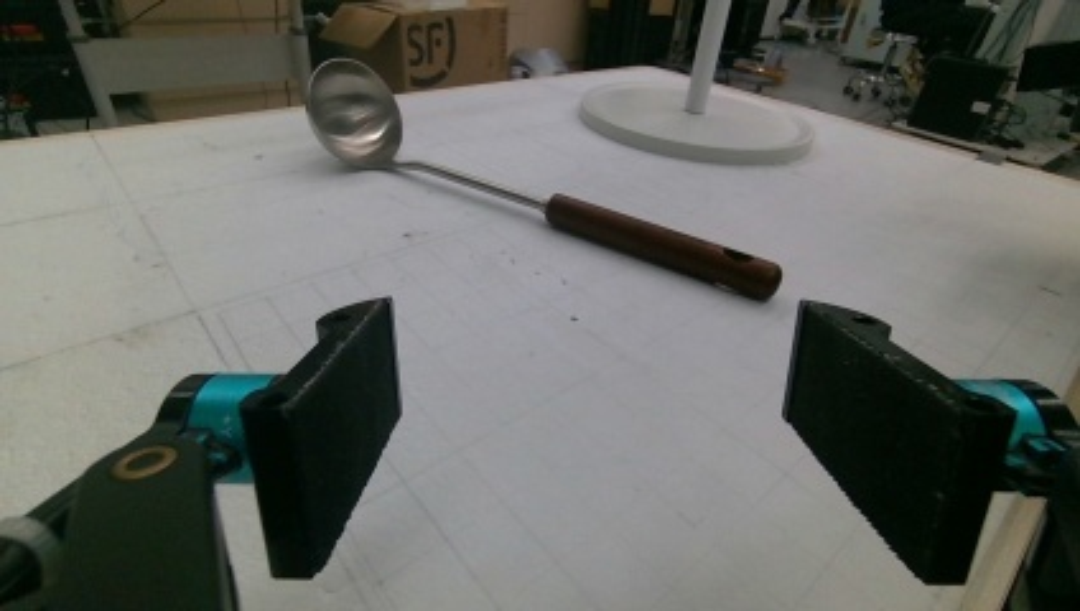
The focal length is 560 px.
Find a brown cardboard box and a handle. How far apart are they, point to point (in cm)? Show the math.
Brown cardboard box: at (434, 49), depth ≈ 176.4 cm
Handle: at (704, 260), depth ≈ 27.1 cm
Gap across the image ≈ 90.1 cm
Depth gap = 176.4 - 27.1 = 149.3 cm
Straight-line distance = √(gap across the image² + depth gap²) = √(90.1² + 149.3²) = 174.4 cm
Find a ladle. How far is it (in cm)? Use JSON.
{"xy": [355, 115], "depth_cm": 35.7}
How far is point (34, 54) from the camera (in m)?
1.755
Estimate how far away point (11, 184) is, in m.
0.308
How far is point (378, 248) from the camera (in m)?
0.281
